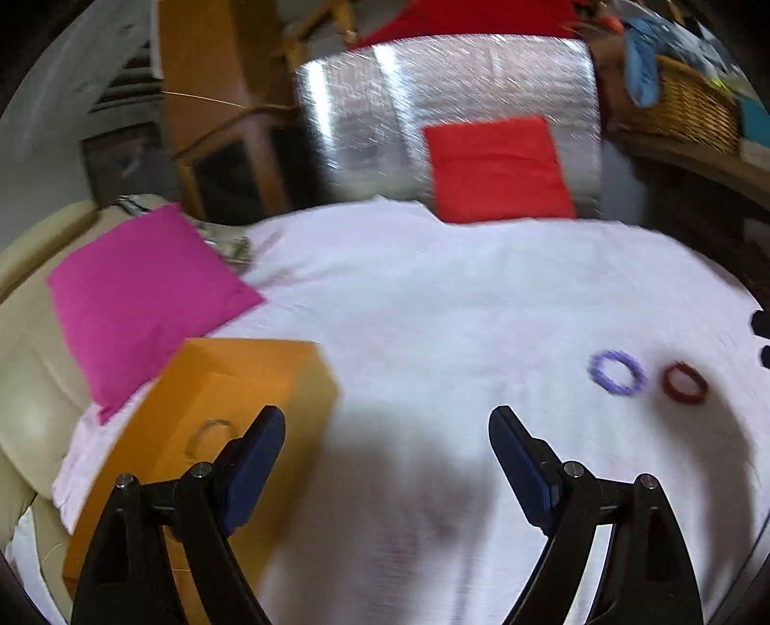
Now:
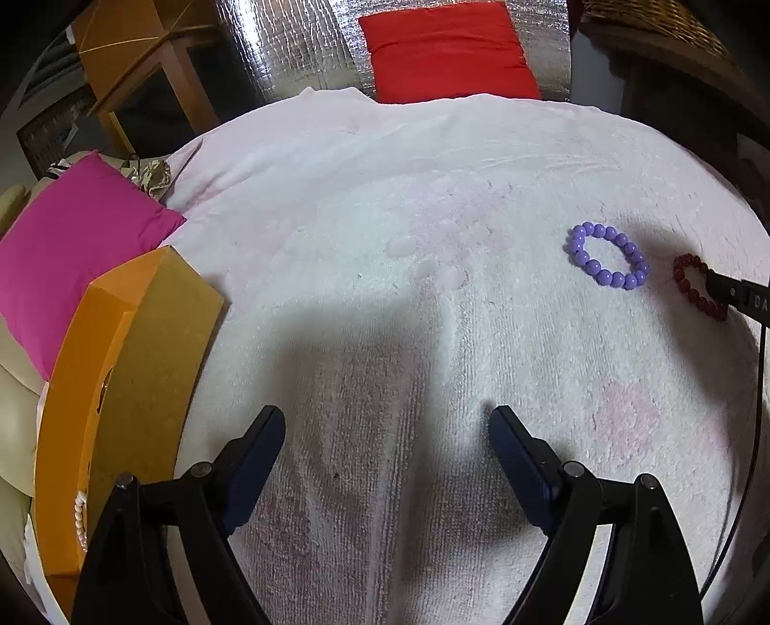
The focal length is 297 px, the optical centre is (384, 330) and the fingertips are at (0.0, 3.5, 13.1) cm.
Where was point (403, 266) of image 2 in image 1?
[481, 381]
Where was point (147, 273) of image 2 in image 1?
[282, 357]
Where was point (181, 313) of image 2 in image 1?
[319, 396]
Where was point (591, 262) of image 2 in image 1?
[605, 380]
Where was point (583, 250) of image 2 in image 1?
[601, 371]
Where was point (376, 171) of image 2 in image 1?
[452, 299]
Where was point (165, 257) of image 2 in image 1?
[317, 353]
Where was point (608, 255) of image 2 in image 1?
[618, 372]
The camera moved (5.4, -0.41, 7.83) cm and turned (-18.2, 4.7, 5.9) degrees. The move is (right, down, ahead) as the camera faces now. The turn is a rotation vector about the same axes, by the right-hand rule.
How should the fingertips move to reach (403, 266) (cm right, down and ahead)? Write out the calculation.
Same point in image 1: (481, 381)
Lens distortion: too large to triangulate
Depth ~ 18.0 cm
Right of the camera = (x - centre x) * depth / focal length = (403 - 384) * 18.0 / 297 = 1.2 cm
Down from the camera = (y - centre y) * depth / focal length = (266 - 330) * 18.0 / 297 = -3.9 cm
From the fingertips = (right, down, depth) - fingertips = (1.2, -3.9, 18.0) - (0.0, 3.5, 13.1) = (1.2, -7.4, 4.9) cm
Between the fingers? no
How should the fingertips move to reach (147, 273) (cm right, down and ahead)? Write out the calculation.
Same point in image 1: (282, 357)
Lens distortion: too large to triangulate
Depth ~ 17.0 cm
Right of the camera ~ -18.1 cm
Down from the camera ~ -4.4 cm
From the fingertips = (right, down, depth) - fingertips = (-18.1, -4.4, 17.0) - (0.0, 3.5, 13.1) = (-18.1, -7.9, 3.9) cm
Between the fingers? no
